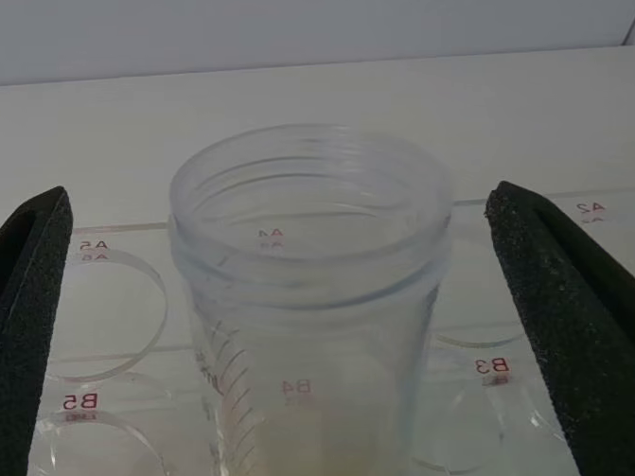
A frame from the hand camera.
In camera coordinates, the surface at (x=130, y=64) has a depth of 41.7 centimeters.
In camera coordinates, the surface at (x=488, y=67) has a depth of 44.4 centimeters.
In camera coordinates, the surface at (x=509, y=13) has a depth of 44.1 centimeters.
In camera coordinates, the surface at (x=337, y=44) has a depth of 43.9 centimeters.
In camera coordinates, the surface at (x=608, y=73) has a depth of 44.5 centimeters.
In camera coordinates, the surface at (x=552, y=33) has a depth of 45.5 centimeters.
